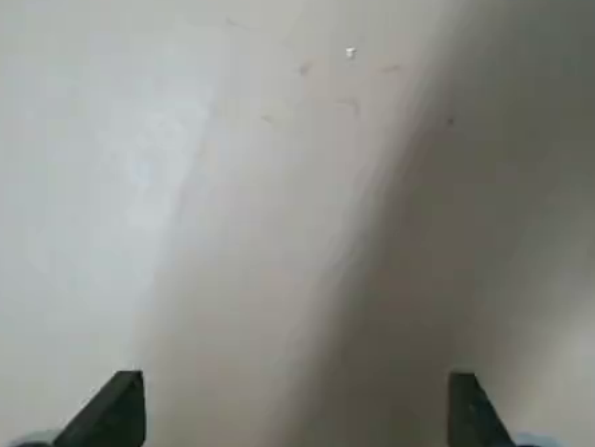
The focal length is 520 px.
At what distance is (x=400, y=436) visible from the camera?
0.485m

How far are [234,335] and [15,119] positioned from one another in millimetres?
261

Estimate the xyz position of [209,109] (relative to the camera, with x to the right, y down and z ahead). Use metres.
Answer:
(-0.071, -0.093, 0.425)

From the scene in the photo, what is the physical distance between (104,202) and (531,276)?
371mm

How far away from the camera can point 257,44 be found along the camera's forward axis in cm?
40.9

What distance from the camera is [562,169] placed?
411 millimetres

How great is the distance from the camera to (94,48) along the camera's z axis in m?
0.421

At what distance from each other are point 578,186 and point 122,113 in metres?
0.380

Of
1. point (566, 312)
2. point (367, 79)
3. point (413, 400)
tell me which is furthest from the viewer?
point (413, 400)

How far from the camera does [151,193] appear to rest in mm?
447

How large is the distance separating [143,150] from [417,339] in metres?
0.287

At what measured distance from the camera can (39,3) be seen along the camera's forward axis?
0.416 meters

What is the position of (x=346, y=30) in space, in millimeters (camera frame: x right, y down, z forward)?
(39, -151, 400)

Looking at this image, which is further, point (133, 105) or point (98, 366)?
point (98, 366)

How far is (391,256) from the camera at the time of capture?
44.2 cm

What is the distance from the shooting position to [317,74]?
41.0cm

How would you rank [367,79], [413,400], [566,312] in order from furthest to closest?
[413,400] > [566,312] > [367,79]

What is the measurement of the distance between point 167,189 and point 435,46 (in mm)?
248

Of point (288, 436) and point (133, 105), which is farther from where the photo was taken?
point (288, 436)

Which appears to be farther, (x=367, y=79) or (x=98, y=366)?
(x=98, y=366)

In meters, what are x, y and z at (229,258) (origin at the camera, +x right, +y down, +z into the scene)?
(-0.059, 0.031, 0.456)

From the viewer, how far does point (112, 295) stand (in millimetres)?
475

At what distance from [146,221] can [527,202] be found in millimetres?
323
